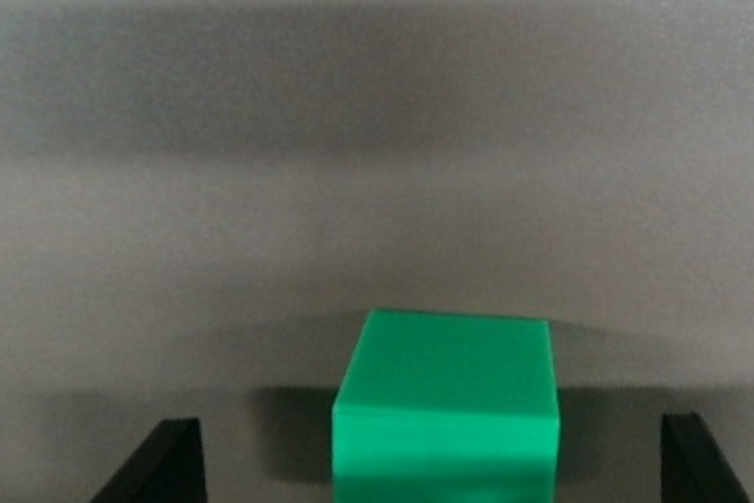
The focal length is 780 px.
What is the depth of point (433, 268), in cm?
14.7
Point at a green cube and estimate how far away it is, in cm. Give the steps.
Location: (447, 417)
Endpoints: (334, 450), (556, 463)
Apparent size = sqrt((556 - 334)**2 + (463 - 450)**2) = 222 px
Physical size ~ 3.5 cm
Depth = focal length * physical size / apparent size = 780 * 3.5 / 222 = 12.3 cm
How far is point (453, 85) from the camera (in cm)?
13.9
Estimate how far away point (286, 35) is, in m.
0.14
